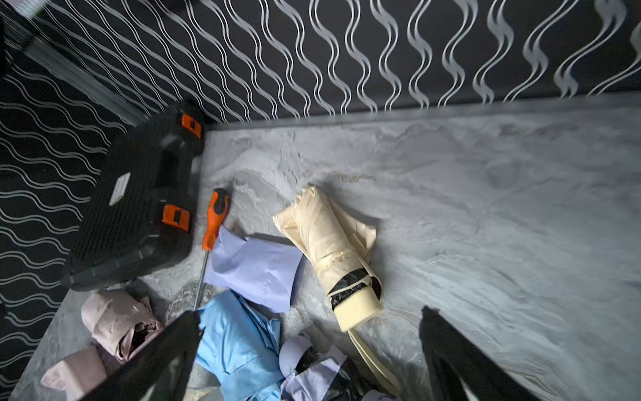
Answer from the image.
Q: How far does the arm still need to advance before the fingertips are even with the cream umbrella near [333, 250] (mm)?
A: roughly 148 millimetres
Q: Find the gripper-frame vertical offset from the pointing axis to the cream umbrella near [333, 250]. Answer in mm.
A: down: 83 millimetres
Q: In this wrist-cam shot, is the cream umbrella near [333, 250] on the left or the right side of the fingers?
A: right
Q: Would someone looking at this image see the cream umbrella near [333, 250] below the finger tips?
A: no
